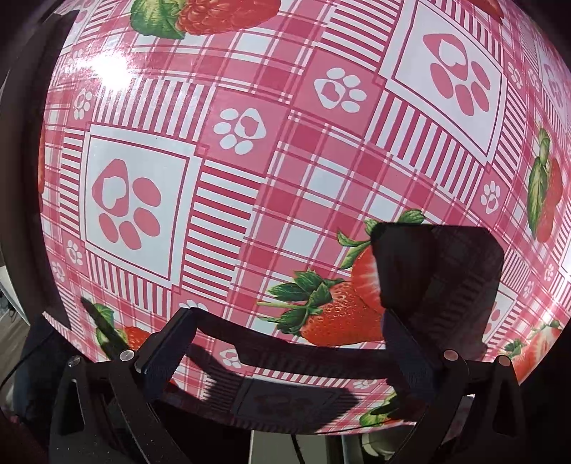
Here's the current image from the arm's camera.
From the camera, how far is the point at column 167, row 334? Roughly is fine.

0.08 m.

Which is nearest the camera out of the point at column 284, row 66 and the point at column 363, row 250?

The point at column 284, row 66.

Let me know the depth of the point at column 110, row 157. Roughly is fine.

0.07 m.

Give an estimate of the distance between the point at column 284, row 66 and the point at column 133, row 221. Roughly is fine.

0.10 m.

Depth reading at the point at column 297, row 85? Roughly is fine.

0.07 m.

Guess how far the point at column 133, row 221 is from the lens. Roughly is fine.

0.09 m.

What's the as-the-crow-flies distance from the point at column 110, row 157 to the point at column 297, row 85? Roughly is fine.

0.09 m.

Calculate the distance from the point at column 363, row 250 to the point at column 167, row 334. Roughly is fine.

0.10 m.

